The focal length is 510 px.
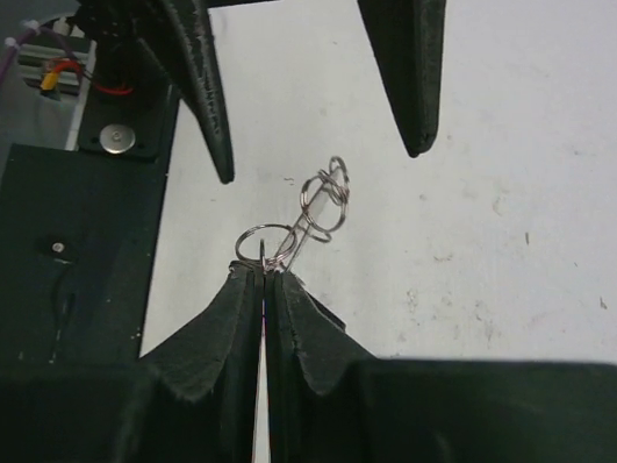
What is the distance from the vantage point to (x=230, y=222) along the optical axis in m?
0.438

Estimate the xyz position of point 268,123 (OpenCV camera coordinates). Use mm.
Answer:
(-38, -103, 478)

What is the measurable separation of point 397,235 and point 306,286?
3.98 inches

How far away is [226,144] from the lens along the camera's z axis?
0.143 metres

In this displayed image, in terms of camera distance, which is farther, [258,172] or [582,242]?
[582,242]

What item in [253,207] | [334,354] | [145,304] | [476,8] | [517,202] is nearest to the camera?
[334,354]

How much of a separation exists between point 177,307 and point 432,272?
0.229 m

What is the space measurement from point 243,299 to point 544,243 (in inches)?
18.18

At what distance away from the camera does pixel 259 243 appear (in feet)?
1.433

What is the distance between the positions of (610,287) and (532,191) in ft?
0.384

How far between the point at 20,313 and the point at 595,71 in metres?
0.646

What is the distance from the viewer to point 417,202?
48.8 centimetres

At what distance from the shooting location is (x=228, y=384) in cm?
8.1

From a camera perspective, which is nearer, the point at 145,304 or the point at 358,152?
the point at 145,304

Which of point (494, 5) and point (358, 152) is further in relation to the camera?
point (494, 5)

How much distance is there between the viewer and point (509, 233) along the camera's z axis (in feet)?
1.643

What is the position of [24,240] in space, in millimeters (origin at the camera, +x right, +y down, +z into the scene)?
(-228, 7, 388)

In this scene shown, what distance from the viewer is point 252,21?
51.2 centimetres

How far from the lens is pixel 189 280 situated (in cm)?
41.3

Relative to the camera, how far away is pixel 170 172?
43.9 centimetres

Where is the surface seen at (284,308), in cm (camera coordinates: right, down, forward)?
(-0.6, 1.7, 11.2)

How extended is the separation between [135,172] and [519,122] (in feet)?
1.308

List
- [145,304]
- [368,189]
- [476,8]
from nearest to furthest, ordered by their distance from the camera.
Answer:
[145,304] → [368,189] → [476,8]
